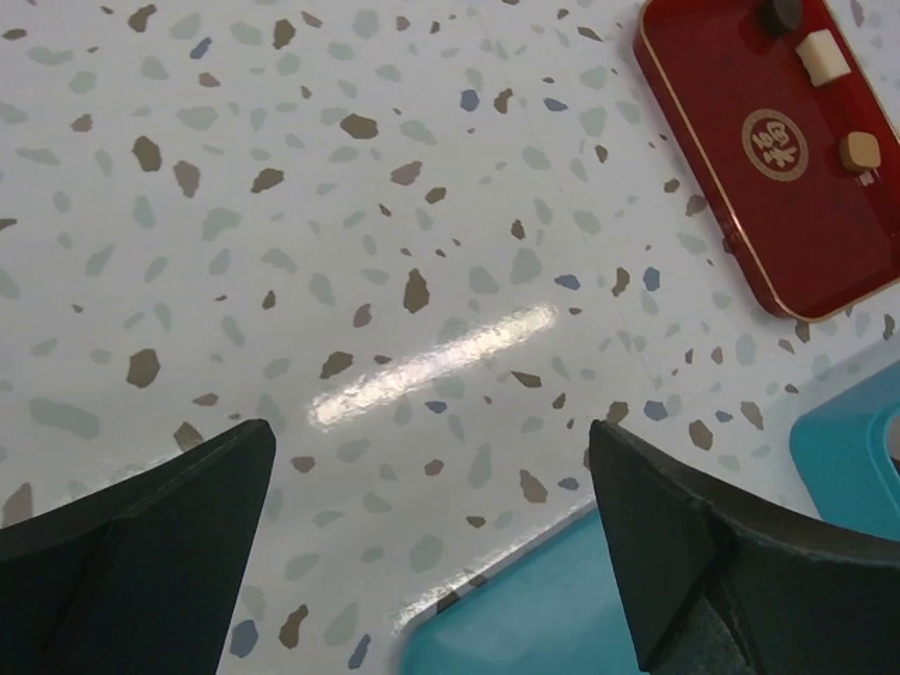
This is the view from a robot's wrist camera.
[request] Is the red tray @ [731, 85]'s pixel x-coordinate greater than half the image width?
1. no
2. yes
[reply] 2
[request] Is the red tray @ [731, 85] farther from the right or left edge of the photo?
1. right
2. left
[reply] 2
